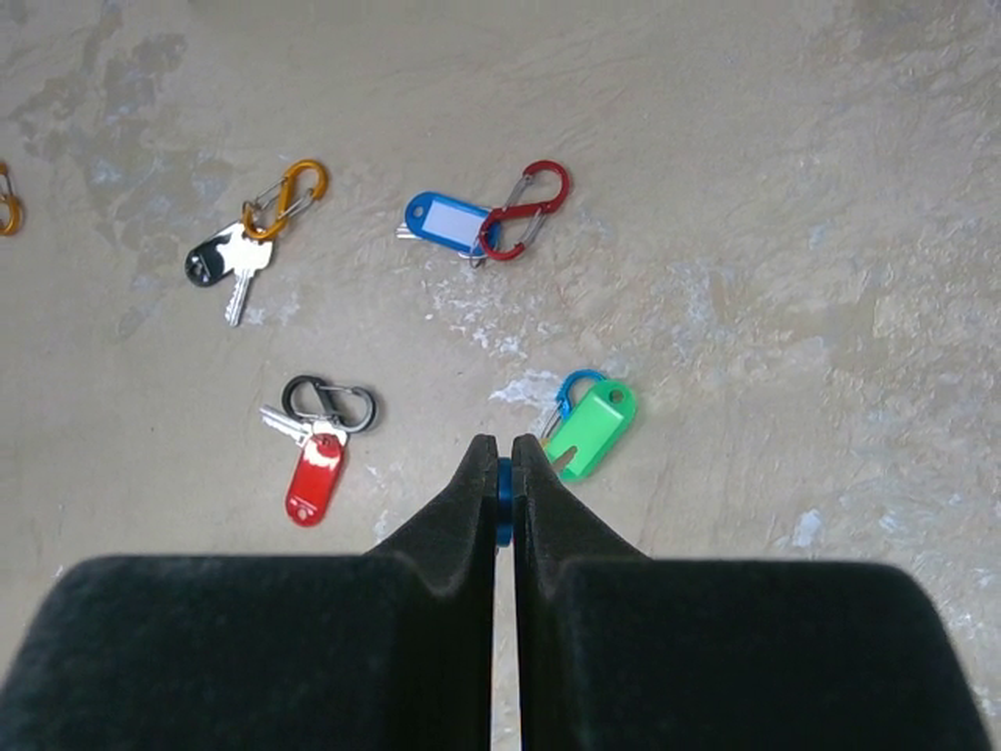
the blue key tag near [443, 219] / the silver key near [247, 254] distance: 10.9 centimeters
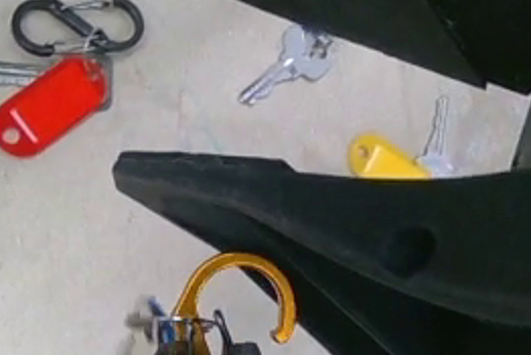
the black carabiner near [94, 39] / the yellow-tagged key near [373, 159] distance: 14.0 centimeters
